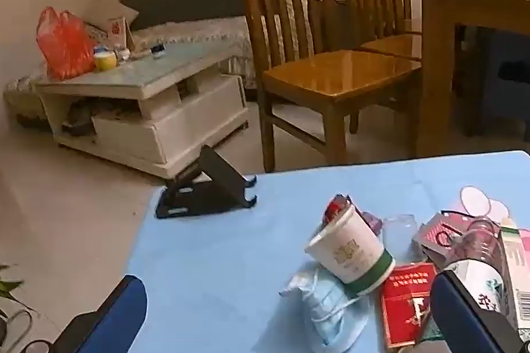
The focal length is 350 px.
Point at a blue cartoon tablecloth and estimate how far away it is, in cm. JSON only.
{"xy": [227, 288], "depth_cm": 36.7}
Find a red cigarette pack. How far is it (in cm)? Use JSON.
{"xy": [406, 307], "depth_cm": 30.3}
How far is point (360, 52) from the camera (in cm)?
126.1
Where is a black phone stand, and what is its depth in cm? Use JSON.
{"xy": [206, 188], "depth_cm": 50.7}
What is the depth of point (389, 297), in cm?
31.9
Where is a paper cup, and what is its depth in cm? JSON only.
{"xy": [349, 251], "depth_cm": 30.6}
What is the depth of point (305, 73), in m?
1.07
